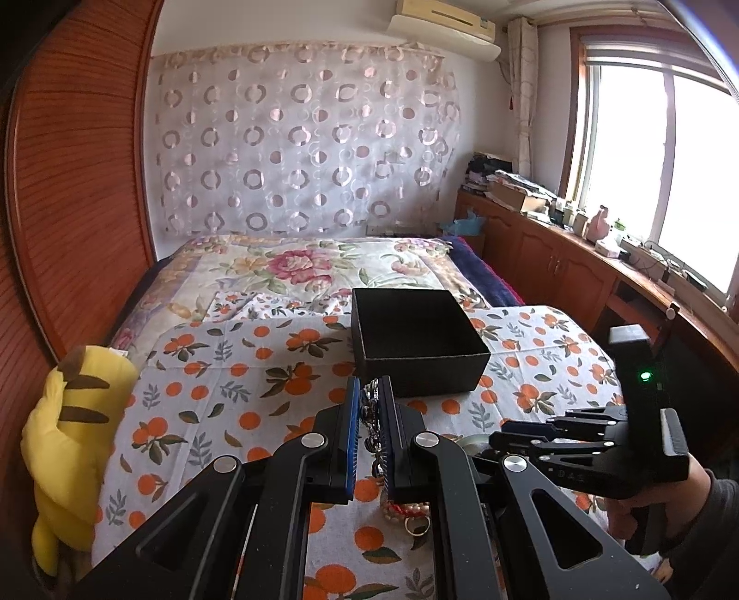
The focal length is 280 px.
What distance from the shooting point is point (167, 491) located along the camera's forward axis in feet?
0.52

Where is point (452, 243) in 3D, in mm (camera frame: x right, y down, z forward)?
(454, -385, 1461)

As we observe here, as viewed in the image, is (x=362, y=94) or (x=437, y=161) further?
(x=437, y=161)

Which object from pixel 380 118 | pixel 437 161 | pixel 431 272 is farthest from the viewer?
pixel 437 161

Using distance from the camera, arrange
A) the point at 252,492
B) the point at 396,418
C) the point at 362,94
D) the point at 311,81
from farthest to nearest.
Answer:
the point at 362,94 → the point at 311,81 → the point at 396,418 → the point at 252,492

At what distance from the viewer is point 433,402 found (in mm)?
279

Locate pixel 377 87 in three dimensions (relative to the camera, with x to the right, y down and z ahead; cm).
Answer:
(6.1, -161.1, 154.9)

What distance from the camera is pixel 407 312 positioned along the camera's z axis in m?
0.36

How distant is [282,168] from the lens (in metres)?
1.75

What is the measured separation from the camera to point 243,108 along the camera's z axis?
141.8cm

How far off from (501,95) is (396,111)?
39.54 inches

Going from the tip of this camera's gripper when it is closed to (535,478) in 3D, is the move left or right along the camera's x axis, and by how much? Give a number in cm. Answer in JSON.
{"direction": "right", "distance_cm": 4.3}

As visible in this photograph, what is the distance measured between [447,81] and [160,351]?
240.7cm

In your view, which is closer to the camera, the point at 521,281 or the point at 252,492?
the point at 252,492

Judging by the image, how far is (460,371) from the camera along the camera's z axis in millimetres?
264

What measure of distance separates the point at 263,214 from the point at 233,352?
1.88 m

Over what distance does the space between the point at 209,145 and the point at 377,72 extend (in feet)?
4.23

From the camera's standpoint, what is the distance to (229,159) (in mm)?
1607

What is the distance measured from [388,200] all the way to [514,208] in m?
0.95

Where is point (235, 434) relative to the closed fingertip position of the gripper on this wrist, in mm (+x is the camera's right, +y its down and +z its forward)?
(-122, 75, 92)

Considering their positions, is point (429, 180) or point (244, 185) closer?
point (244, 185)

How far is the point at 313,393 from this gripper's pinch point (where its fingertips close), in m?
0.16

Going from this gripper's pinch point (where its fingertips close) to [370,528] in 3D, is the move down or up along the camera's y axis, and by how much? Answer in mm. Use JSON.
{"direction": "down", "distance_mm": 125}

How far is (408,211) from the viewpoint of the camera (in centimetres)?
213.9

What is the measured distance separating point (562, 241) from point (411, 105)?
4.667ft

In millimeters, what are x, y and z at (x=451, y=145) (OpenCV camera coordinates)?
(651, -1330, 1890)

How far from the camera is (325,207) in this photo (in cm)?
200.5
